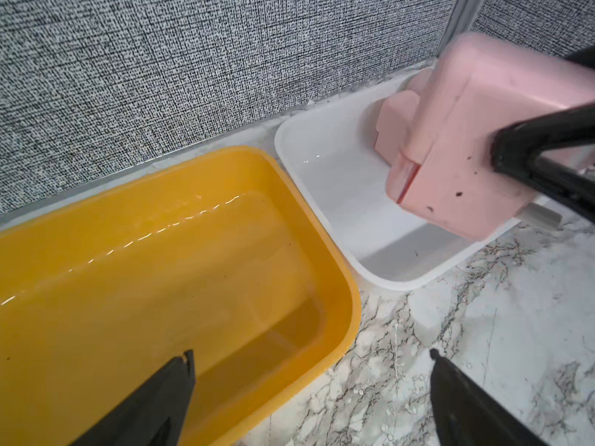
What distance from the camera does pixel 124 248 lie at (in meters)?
0.298

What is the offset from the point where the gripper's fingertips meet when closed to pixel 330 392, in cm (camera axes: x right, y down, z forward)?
(2.9, 10.1, 14.3)

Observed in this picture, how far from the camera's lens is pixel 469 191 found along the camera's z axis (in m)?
0.127

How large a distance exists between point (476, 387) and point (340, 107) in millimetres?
351

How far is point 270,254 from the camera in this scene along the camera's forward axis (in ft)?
0.983

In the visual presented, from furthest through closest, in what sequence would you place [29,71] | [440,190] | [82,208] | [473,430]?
[29,71]
[82,208]
[440,190]
[473,430]

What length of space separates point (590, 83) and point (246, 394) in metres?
0.292

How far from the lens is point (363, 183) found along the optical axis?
35.8 cm

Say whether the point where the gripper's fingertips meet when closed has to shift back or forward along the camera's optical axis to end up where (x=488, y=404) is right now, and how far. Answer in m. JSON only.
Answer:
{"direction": "back", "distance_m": 0.028}

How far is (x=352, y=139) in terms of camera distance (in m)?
0.396

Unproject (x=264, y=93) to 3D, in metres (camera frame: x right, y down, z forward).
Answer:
(-0.058, -0.219, 0.457)

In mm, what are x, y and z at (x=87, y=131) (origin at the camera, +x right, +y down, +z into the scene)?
(-297, -122, 363)

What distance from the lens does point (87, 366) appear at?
9.46 inches

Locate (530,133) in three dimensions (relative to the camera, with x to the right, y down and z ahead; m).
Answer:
(0.090, -0.032, 0.094)

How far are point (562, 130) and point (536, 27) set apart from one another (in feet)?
1.894

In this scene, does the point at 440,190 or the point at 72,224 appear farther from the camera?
the point at 72,224

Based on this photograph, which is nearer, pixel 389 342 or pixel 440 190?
pixel 440 190

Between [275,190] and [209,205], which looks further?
[209,205]

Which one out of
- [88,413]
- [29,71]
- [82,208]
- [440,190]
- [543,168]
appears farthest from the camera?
[29,71]

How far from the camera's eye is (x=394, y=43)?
1.745 feet

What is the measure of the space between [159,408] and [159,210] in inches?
10.50

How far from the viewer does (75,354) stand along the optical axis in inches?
9.61

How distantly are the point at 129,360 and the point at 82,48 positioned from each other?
34.0 centimetres

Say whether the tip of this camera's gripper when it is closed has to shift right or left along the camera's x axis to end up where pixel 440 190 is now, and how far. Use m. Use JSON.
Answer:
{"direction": "right", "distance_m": 0.075}

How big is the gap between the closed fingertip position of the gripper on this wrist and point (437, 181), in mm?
109

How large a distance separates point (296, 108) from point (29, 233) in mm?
395

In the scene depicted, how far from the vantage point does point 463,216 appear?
0.136 meters
